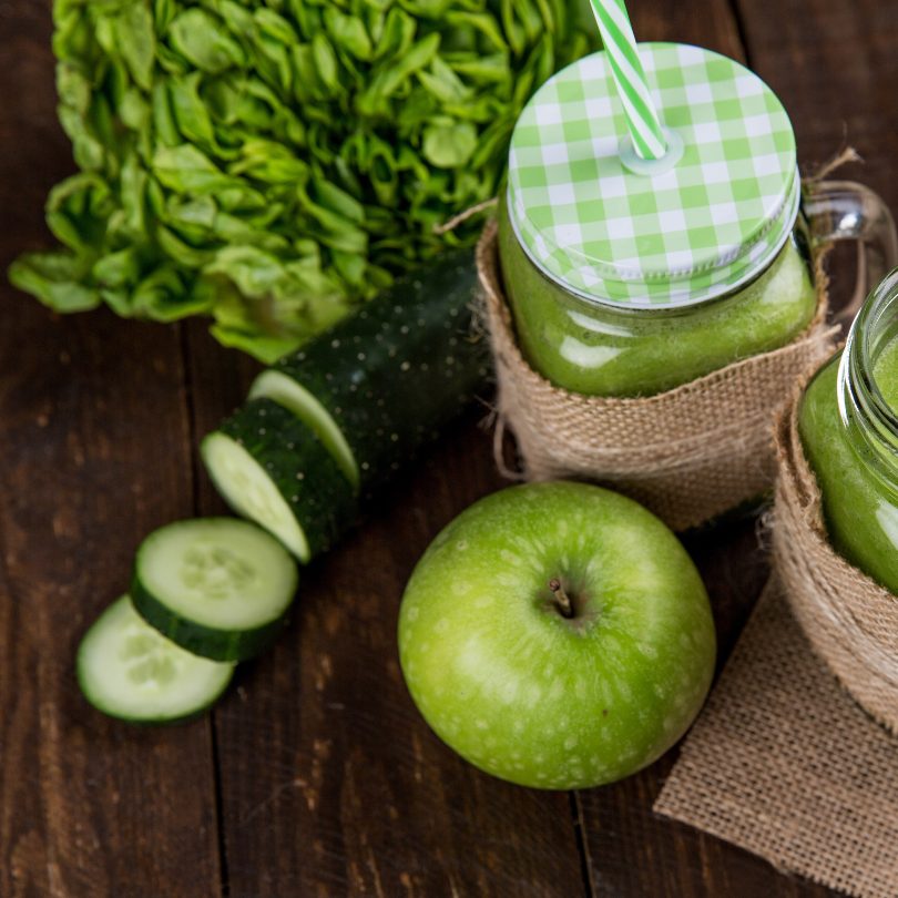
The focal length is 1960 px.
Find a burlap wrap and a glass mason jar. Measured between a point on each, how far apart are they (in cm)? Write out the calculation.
Burlap wrap: pixel (650, 431), depth ≈ 48.5 cm
Glass mason jar: pixel (698, 327), depth ≈ 45.9 cm
Offset across the image ≈ 2.6 cm
Depth offset = 48.5 − 45.9 = 2.6 cm
Distance = √(offset across the image² + depth offset²) = √(2.6² + 2.6²) = 3.7 cm
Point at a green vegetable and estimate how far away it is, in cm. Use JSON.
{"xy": [387, 371], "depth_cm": 54.8}
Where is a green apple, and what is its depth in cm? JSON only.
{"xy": [557, 635], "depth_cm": 47.3}
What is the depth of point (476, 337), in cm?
54.8
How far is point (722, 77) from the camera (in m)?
0.456
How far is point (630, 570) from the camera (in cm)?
48.4
